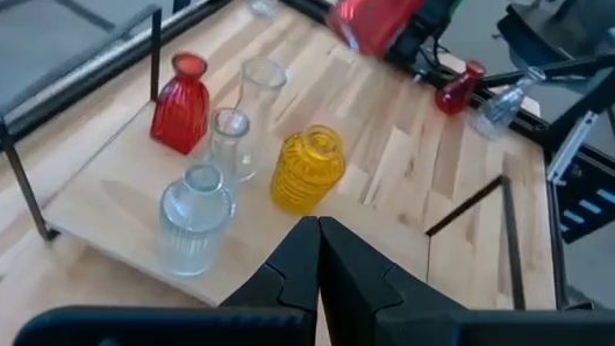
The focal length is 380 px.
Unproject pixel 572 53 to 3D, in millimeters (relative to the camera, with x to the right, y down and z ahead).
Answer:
(1401, -632, 2046)

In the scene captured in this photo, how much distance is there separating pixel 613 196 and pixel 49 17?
2.267 metres

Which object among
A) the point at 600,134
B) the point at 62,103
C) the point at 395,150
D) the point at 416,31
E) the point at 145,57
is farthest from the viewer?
the point at 600,134

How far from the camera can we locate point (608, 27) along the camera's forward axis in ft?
7.070

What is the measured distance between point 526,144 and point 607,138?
2701 mm

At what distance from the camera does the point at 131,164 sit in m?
0.411

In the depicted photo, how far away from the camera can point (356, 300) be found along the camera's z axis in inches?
2.70

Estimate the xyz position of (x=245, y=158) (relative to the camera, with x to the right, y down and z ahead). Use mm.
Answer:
(-77, -18, 464)

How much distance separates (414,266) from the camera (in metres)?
0.462

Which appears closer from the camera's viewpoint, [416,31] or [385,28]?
[385,28]

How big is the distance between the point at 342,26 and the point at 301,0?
602 mm

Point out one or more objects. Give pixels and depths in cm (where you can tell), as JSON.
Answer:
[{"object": "small clear vase", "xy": [229, 141]}, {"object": "tall clear vase", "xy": [260, 84]}, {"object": "yellow vase", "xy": [308, 170], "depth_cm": 38.9}, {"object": "squat ribbed clear vase", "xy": [194, 222]}]

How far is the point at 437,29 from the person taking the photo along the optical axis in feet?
2.509

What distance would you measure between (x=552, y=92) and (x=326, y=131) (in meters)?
2.350

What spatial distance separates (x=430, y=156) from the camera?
68.0 cm

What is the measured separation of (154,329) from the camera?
3.4 cm

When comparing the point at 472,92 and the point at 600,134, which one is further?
the point at 600,134

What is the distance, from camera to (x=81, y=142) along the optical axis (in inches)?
17.88
